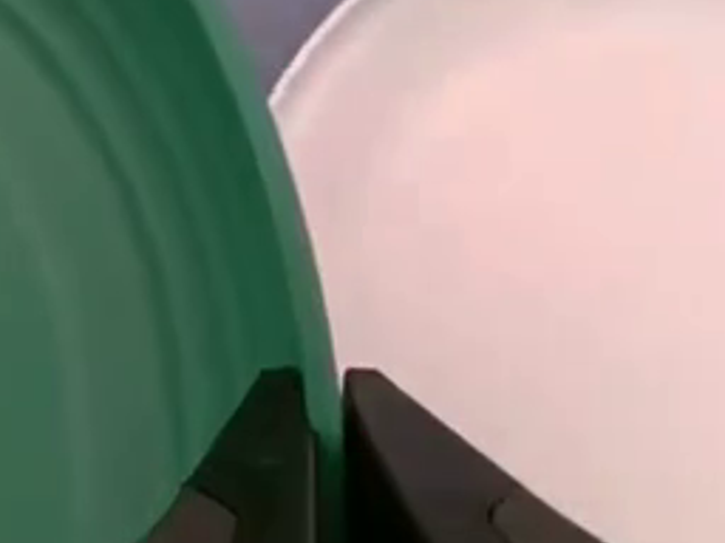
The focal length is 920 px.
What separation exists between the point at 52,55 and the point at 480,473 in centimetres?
10.2

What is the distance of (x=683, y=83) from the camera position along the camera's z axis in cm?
27.6

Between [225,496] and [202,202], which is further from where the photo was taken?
[202,202]

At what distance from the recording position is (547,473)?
0.780ft

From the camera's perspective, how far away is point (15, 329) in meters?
0.144

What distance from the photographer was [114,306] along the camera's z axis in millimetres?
139

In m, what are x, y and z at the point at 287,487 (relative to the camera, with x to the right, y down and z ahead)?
(-0.006, 0.018, 0.075)

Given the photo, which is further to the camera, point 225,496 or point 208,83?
point 208,83

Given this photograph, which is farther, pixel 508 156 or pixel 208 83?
pixel 508 156

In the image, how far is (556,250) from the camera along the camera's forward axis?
256 mm

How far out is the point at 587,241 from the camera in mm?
258

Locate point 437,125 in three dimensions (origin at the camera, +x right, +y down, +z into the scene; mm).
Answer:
(20, -40, 262)

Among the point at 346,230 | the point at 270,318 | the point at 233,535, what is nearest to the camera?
the point at 233,535

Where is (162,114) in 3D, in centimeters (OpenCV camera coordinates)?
(-3.0, -2.3, 13.4)

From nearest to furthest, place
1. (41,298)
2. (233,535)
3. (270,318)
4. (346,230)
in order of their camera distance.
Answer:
(233,535), (270,318), (41,298), (346,230)

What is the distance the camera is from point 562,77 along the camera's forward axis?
272mm

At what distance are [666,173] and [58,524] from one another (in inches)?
7.62

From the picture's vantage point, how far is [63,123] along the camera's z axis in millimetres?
144

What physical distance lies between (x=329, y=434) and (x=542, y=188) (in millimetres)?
183

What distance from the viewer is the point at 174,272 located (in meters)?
0.134

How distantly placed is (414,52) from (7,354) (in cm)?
15.9

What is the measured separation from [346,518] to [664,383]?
0.176 m
